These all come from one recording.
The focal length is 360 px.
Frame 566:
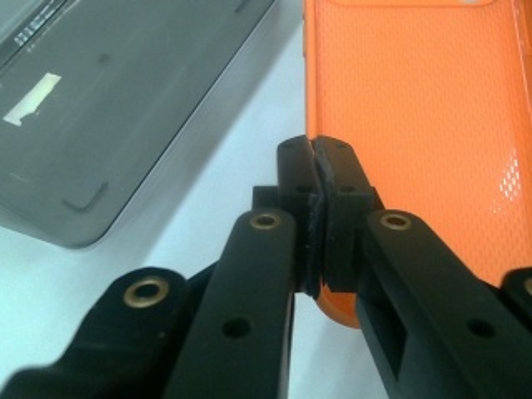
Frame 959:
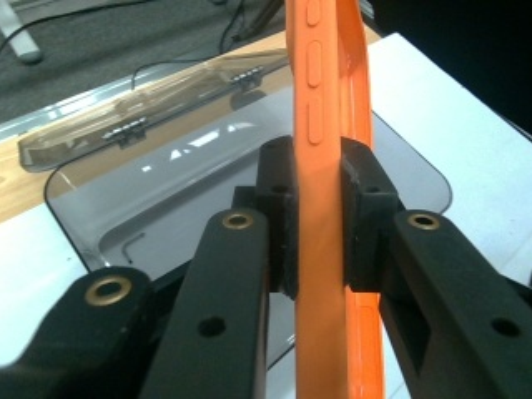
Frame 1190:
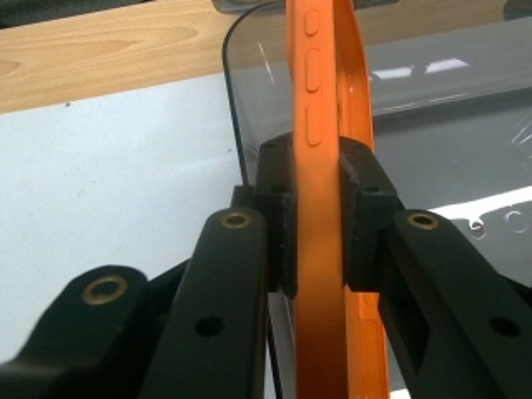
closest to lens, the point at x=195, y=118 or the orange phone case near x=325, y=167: the orange phone case near x=325, y=167
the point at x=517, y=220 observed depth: 194 mm
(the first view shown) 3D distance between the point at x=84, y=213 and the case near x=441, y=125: 187 mm
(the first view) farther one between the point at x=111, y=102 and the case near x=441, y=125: the point at x=111, y=102
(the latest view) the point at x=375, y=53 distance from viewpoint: 236 mm
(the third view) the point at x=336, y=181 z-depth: 93 mm
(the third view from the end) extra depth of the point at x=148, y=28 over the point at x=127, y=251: 59 mm
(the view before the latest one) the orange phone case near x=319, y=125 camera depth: 98 mm
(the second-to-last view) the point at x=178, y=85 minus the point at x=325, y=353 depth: 316 mm
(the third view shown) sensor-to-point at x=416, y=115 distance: 219 mm
